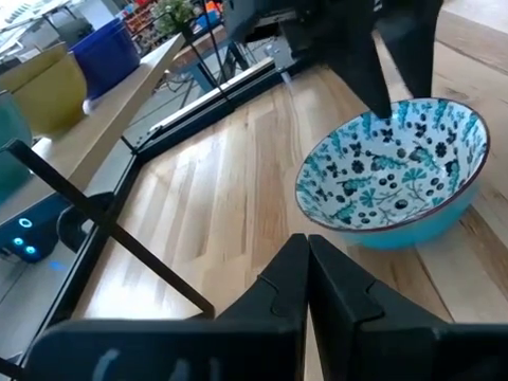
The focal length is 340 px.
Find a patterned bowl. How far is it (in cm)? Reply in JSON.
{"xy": [385, 186], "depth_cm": 25.4}
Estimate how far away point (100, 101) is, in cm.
41.0
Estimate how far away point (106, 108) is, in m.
0.333
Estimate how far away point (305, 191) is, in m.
0.238
